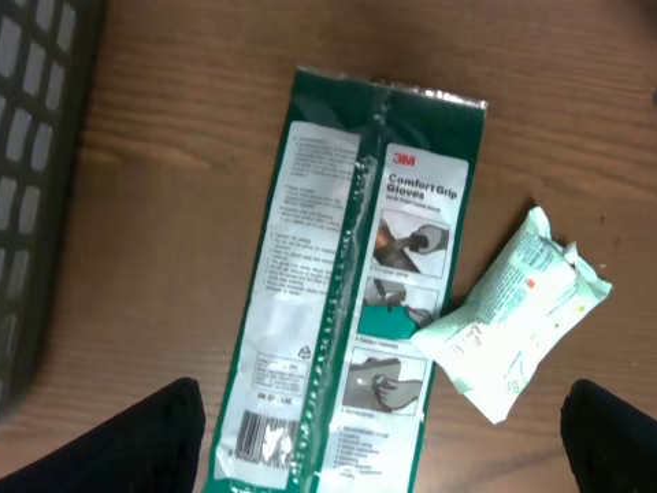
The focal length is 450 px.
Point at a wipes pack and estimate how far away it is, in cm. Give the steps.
Pixel: (538, 289)
Edges: (453, 383), (577, 252)
Apparent span = sqrt((577 - 453)^2 + (383 - 252)^2) = 180 px
Physical span: about 12.4 cm
Depth = focal length * physical span / apparent span = 450 * 12.4 / 180 = 31.0 cm
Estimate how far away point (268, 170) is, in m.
0.306
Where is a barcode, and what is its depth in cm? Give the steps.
Pixel: (264, 438)
Edges: (239, 434), (292, 445)
Apparent span = sqrt((292 - 239)^2 + (445 - 434)^2) = 54 px
Physical span: about 3.4 cm
Depth = focal length * physical span / apparent span = 450 * 3.4 / 54 = 28.3 cm
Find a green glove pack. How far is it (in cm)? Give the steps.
Pixel: (319, 426)
Edges: (252, 277), (439, 314)
Apparent span = sqrt((439 - 252)^2 + (314 - 277)^2) = 191 px
Physical span: about 12.5 cm
Depth = focal length * physical span / apparent span = 450 * 12.5 / 191 = 29.5 cm
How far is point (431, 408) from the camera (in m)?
0.305
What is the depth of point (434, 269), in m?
0.302
